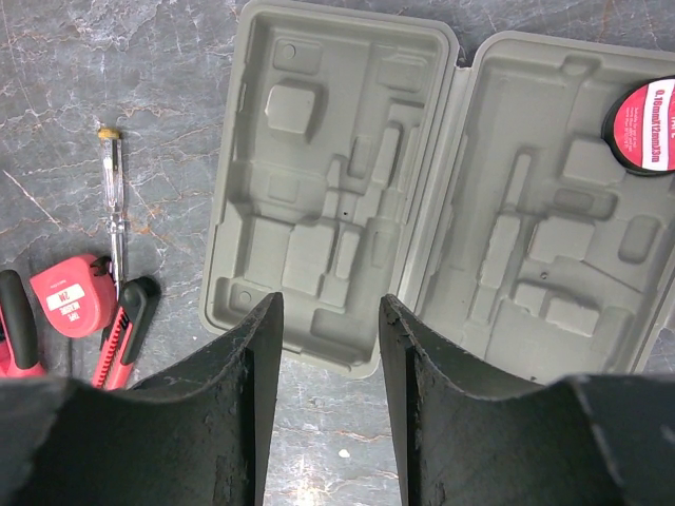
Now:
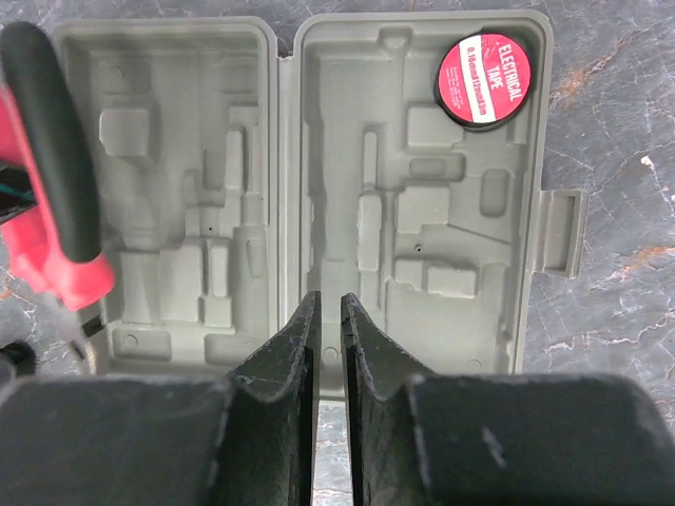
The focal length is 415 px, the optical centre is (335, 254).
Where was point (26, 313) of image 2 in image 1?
[159, 251]
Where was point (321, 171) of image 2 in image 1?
[463, 181]
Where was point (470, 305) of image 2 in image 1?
[583, 342]
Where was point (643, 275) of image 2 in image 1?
out of view
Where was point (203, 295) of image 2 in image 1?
[325, 273]
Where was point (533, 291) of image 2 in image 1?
[651, 344]
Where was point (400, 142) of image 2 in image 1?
[552, 170]
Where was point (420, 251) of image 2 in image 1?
[545, 279]
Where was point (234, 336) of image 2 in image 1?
[342, 316]
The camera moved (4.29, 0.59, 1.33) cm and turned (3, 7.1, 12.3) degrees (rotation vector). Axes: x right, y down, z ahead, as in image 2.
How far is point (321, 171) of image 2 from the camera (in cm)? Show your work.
Same point in image 1: (463, 181)
Lens distortion: small
Without the rotation = (463, 181) rotated by (-3, -7.1, -12.3) degrees = (393, 186)
Shift in x = 393 - 321 = 72 px
Pixels from centre = 393 - 335 = 58 px
Depth = (focal length * move right - pixels from centre * move ahead) / shift = (415 * 4.29 - 58 * 1.33) / 72 = (1780.35 - 77.14) / 72 = 1703.21 / 72 = 23.7 cm
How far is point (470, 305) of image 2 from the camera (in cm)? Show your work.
Same point in image 1: (583, 342)
Lens distortion: small
Without the rotation = (583, 342) rotated by (-3, -7.1, -12.3) degrees = (534, 312)
Shift in x = 534 - 470 = 64 px
Pixels from centre = 534 - 335 = 199 px
Depth = (focal length * move right - pixels from centre * move ahead) / shift = (415 * 4.29 - 199 * 1.33) / 64 = (1780.35 - 264.67) / 64 = 1515.68 / 64 = 23.7 cm
